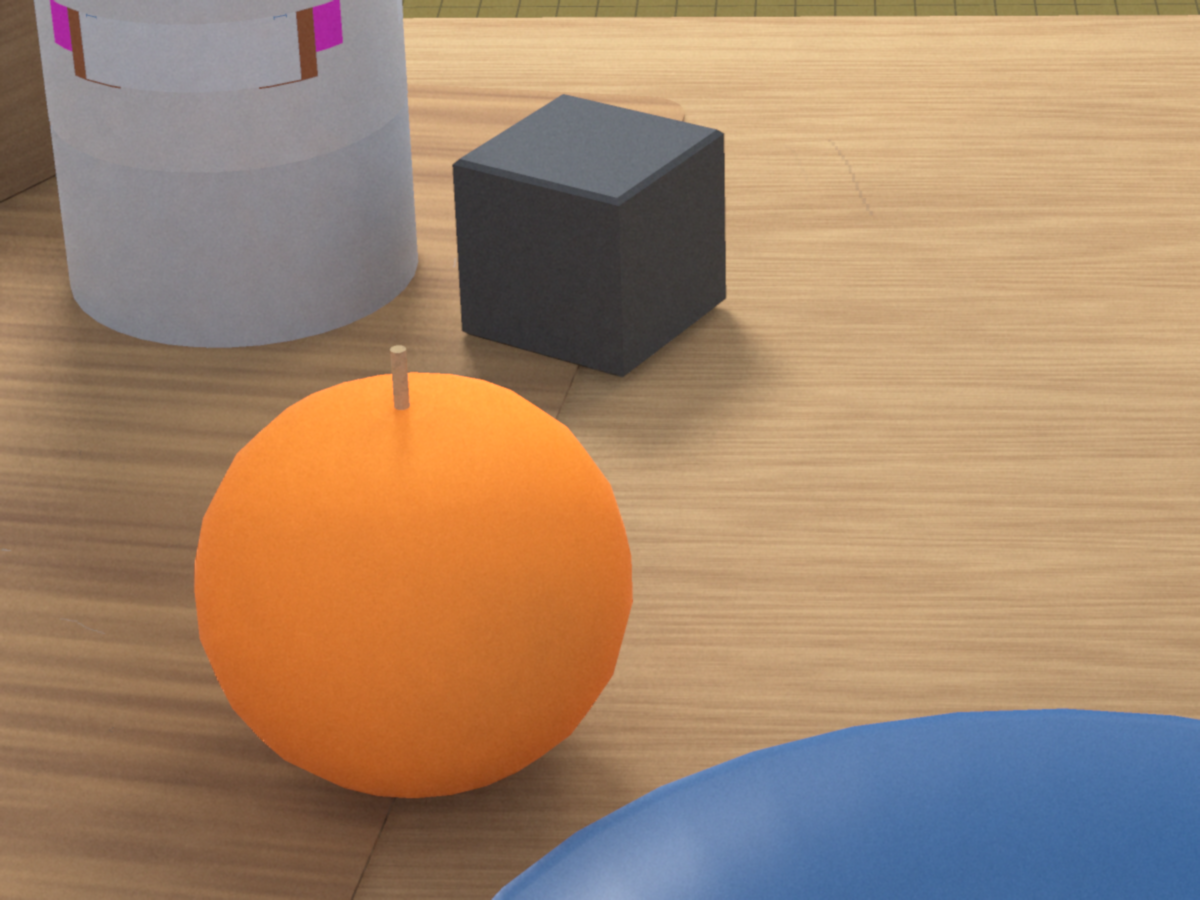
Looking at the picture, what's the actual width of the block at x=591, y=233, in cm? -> 5.7 centimeters.
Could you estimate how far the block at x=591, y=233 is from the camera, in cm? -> 62.8 centimeters.
